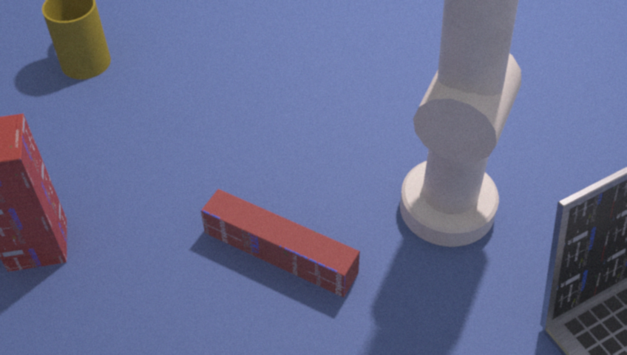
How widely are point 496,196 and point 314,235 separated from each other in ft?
0.76

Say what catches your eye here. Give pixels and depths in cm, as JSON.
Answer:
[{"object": "box", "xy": [27, 202], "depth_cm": 86.1}]

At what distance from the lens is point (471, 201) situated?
3.095 feet

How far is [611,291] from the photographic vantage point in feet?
2.98

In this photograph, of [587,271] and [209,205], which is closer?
[587,271]

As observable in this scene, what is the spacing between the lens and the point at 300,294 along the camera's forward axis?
36.39 inches

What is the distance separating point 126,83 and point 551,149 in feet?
1.96

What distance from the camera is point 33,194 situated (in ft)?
2.80

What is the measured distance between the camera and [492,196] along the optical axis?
3.180 ft

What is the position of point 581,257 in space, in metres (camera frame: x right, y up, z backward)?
(0.278, -0.082, -0.830)

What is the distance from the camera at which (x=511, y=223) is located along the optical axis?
986 millimetres

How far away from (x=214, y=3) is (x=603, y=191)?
0.72m

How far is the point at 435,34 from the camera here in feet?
3.98

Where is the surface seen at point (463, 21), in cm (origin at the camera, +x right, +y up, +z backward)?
(13.8, 14.4, -74.0)

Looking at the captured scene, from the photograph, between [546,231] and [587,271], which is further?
[546,231]

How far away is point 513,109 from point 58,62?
26.09 inches

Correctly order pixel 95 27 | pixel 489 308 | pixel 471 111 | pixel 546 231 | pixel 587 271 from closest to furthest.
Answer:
pixel 471 111, pixel 587 271, pixel 489 308, pixel 546 231, pixel 95 27

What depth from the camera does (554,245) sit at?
31.41 inches
